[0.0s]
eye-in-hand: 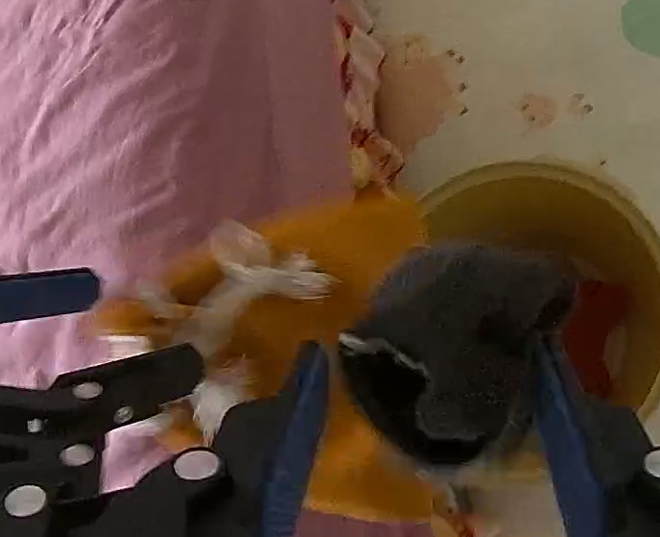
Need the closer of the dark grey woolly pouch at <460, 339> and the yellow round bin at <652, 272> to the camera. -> The dark grey woolly pouch is nearer the lens.
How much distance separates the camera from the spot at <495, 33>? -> Approximately 79.1 cm.
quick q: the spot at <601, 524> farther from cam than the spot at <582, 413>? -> No.
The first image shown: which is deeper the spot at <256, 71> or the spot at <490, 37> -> The spot at <490, 37> lies farther out.
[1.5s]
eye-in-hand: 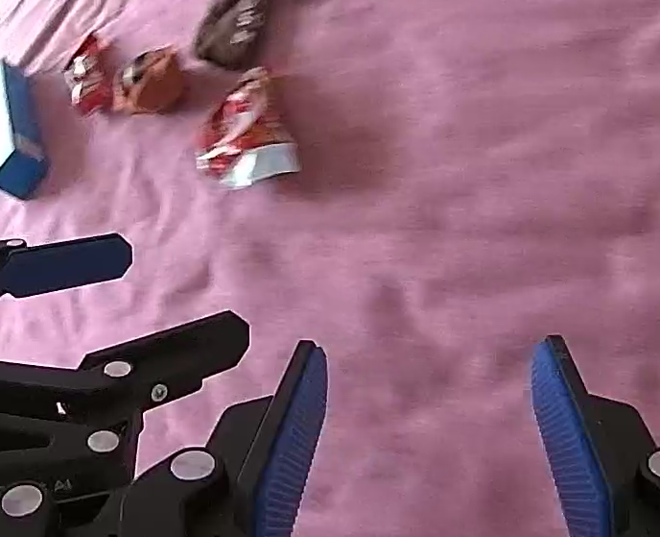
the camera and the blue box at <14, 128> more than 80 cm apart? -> No.
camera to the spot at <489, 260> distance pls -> It's roughly 28.0 cm from the lens.
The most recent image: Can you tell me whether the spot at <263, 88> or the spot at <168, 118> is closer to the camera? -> The spot at <263, 88>, it seems.
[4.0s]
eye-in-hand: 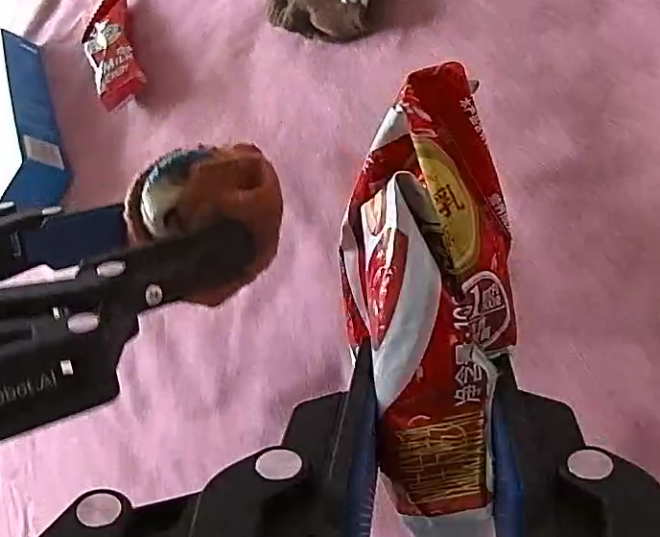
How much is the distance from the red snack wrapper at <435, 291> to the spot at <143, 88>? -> Roughly 30.5 cm in a straight line.
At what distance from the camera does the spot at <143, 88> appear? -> Depth: 34.7 cm.
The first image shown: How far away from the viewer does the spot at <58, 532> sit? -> I'd estimate 7.3 cm.
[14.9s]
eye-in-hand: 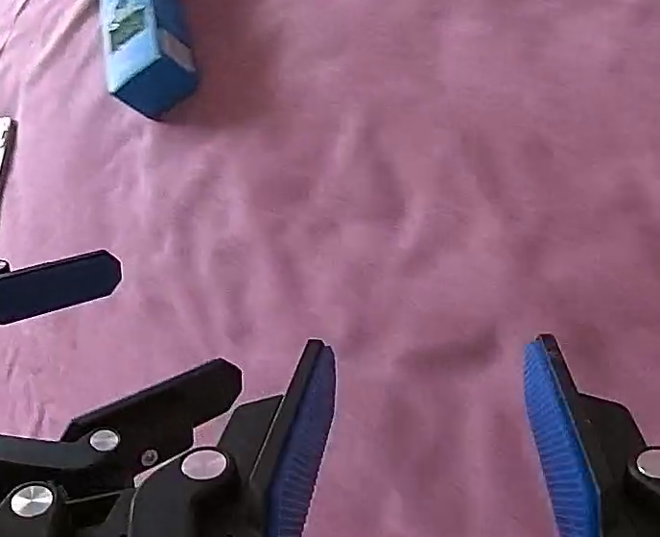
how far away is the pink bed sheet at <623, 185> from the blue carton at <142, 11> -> It comes to 31.9 cm.
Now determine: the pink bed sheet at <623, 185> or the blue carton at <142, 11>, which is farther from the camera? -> The blue carton is deeper.
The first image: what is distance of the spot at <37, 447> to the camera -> 12.0 cm from the camera.
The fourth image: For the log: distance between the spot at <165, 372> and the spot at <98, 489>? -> They're about 23.9 cm apart.
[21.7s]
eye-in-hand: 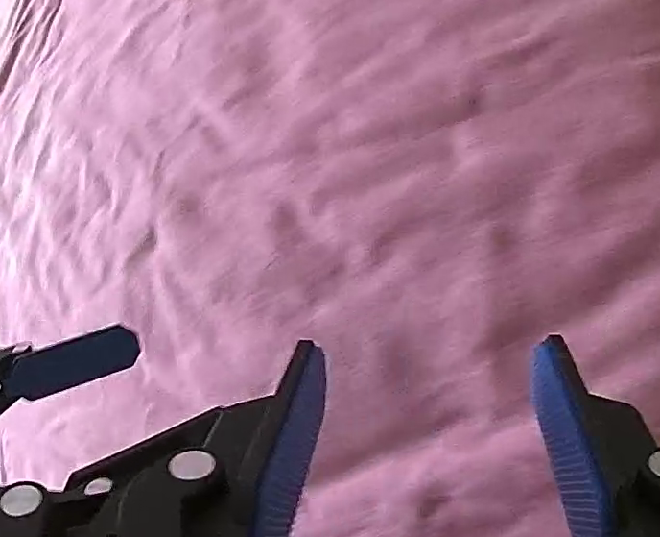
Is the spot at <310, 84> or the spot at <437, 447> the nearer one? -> Should be the spot at <437, 447>.
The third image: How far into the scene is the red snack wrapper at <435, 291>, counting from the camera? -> It's roughly 9.9 cm from the lens.
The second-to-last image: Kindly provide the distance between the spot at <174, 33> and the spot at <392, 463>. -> I get 30.4 cm.
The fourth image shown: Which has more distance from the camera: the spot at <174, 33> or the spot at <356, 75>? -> Probably the spot at <174, 33>.
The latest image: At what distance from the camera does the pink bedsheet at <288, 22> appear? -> About 38.4 cm from the camera.
